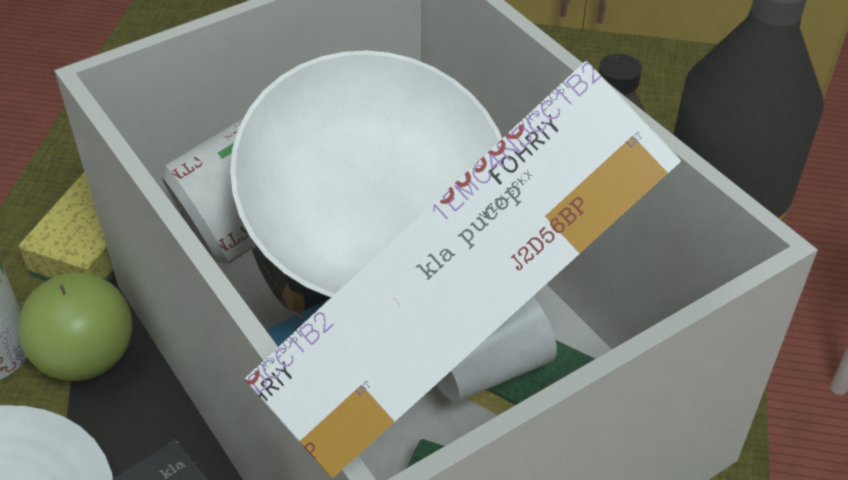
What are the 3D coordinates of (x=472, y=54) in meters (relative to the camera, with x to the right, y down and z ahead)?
(0.037, -0.142, 0.852)

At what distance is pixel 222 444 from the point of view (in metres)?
0.792

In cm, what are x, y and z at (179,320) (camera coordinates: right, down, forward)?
(-16.2, 5.3, 73.4)

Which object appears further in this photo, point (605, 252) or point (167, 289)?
point (605, 252)

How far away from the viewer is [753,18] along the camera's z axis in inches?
26.10

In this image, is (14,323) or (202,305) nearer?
(202,305)

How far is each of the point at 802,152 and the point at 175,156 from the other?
44.9 cm

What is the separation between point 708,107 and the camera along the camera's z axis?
69.1 centimetres

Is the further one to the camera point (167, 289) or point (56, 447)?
point (56, 447)

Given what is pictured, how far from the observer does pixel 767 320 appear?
0.656 meters

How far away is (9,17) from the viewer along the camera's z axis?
2.618 metres

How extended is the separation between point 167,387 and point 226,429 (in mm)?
102

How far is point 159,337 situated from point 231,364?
203 mm

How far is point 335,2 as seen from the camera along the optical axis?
32.89 inches

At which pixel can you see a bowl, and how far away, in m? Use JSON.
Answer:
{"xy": [350, 159], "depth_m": 0.742}

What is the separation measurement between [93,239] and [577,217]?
52.9 centimetres

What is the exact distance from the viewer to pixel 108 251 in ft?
2.861

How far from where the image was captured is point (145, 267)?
2.495ft
